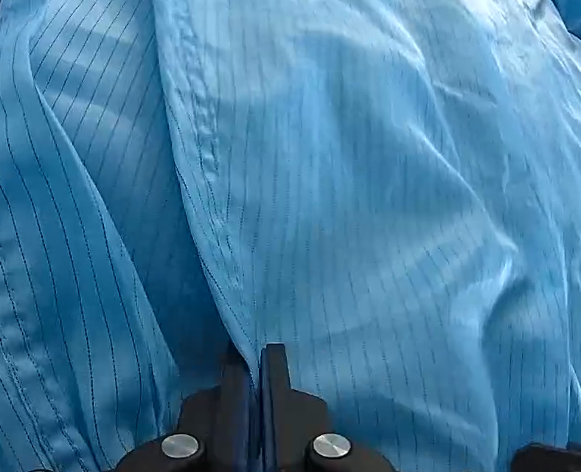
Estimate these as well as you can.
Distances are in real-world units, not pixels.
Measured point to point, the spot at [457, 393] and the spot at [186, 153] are five inches apart.
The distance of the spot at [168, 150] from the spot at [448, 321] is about four inches.
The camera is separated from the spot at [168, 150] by five inches.
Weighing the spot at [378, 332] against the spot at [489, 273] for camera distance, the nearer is the spot at [378, 332].
